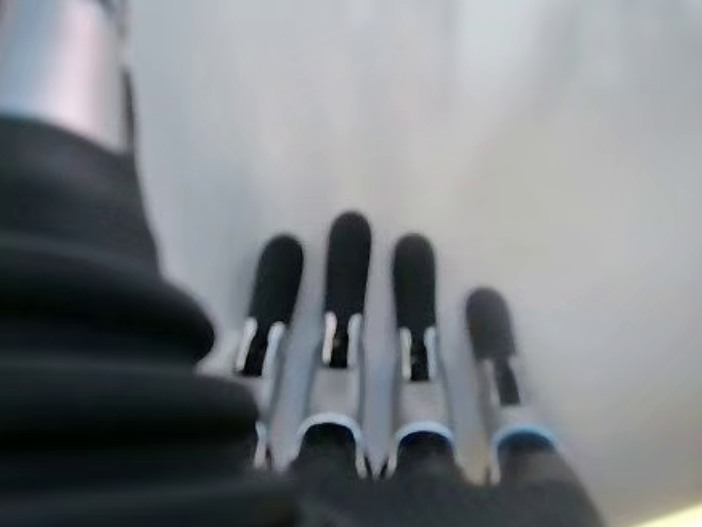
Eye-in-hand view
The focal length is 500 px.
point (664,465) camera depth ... 13.1 centimeters
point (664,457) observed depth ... 13.2 centimeters
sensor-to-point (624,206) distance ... 14.6 centimeters
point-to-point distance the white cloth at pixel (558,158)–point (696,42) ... 5.2 centimeters
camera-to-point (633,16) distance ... 15.0 centimeters
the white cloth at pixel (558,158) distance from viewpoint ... 14.9 centimeters
